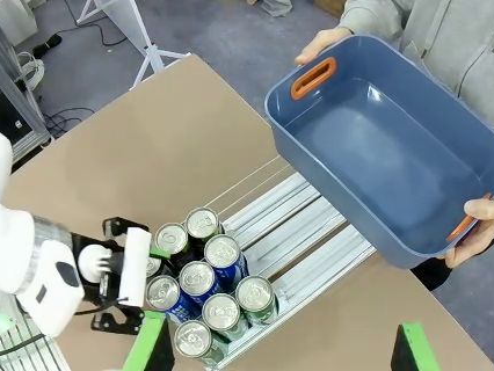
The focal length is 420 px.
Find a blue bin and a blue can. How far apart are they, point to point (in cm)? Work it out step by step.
Blue bin: at (390, 146), depth: about 57.8 cm
Blue can: at (223, 253), depth: about 59.5 cm
Offset across the image: about 28.4 cm
Depth offset = 59.5 - 57.8 = 1.7 cm
Straight-line distance = sqrt(offset across the image^2 + depth offset^2) = sqrt(28.4^2 + 1.7^2) = 28.5 cm
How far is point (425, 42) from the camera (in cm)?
55.9
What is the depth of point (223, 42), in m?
2.194
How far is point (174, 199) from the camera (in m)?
0.798
